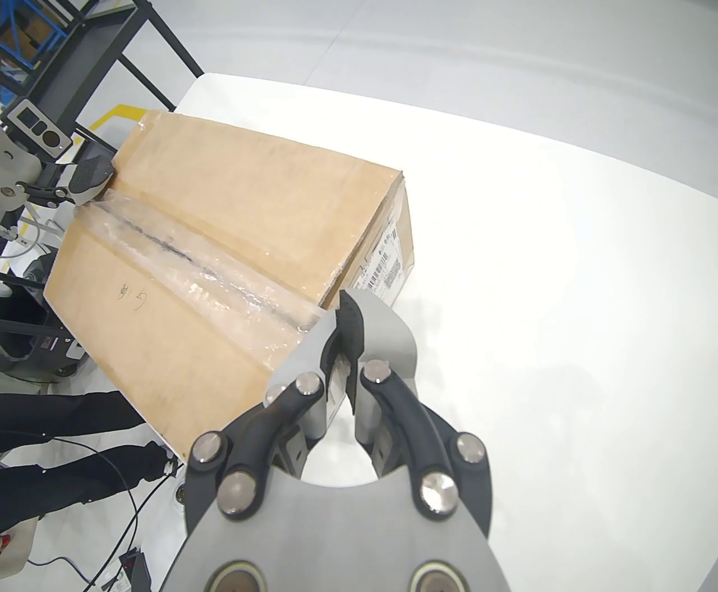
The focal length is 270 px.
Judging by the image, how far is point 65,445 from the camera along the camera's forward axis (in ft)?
4.050

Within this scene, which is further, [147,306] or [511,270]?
[511,270]

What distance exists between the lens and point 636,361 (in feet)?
0.828

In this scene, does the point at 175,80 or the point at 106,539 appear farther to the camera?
the point at 175,80

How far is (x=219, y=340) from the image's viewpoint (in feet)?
0.608

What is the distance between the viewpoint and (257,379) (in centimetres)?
17.0

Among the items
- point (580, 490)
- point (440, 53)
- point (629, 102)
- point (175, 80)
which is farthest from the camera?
point (175, 80)

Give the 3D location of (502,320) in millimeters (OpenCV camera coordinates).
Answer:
(157, 28, 292)

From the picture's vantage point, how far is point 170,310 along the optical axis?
204 millimetres

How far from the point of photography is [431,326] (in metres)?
0.311

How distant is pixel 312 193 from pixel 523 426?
0.965 feet

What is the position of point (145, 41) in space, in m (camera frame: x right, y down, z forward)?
(-1.547, -1.861, 1.744)

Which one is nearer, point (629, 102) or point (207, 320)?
point (207, 320)

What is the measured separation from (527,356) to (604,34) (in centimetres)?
156.9

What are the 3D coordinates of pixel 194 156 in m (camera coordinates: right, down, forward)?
(-0.148, -0.127, 0.237)

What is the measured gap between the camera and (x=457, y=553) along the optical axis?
0.052m

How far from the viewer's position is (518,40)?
1.041 meters

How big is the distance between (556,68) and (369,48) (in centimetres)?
80.8

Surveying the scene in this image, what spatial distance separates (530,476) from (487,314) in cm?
16.1

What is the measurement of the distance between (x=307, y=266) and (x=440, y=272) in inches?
7.52

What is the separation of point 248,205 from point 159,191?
0.360 ft

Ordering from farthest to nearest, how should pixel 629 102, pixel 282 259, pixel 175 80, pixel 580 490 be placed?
pixel 175 80 → pixel 629 102 → pixel 580 490 → pixel 282 259

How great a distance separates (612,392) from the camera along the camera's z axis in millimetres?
253
